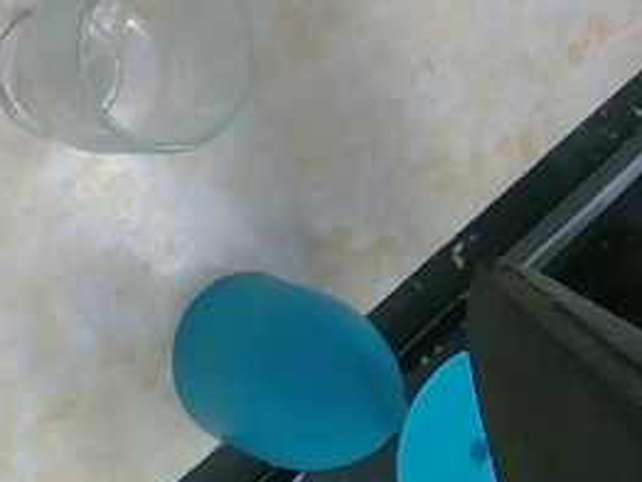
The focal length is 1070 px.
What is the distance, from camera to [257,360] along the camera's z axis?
0.451 metres

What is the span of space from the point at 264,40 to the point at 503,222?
0.624 ft

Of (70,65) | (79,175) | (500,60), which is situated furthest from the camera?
(500,60)

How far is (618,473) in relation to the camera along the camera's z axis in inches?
4.27

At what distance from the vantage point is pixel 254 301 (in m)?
0.477

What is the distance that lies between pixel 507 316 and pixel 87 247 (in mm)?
351

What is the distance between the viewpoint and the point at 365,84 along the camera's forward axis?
542 millimetres

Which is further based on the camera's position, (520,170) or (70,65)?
(520,170)

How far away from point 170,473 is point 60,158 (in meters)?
0.157

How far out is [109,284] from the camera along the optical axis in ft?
1.556

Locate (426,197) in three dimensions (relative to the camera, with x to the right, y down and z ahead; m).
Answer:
(0.053, -0.023, 0.570)

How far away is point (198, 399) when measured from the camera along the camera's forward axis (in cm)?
48.6

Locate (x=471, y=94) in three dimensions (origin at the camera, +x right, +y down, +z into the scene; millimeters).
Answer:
(78, -79, 581)

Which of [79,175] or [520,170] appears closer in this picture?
[79,175]

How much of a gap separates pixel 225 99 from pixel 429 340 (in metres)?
0.258

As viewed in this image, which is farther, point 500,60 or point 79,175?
point 500,60

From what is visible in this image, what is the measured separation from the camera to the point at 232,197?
50.5 centimetres

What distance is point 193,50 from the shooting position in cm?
36.3

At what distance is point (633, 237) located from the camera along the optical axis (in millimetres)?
614

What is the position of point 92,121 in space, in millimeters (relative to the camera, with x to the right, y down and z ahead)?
(-77, -40, 349)

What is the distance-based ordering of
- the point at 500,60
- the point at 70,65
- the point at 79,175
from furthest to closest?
the point at 500,60, the point at 79,175, the point at 70,65

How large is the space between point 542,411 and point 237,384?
1.112 ft

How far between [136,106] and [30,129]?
0.100 metres
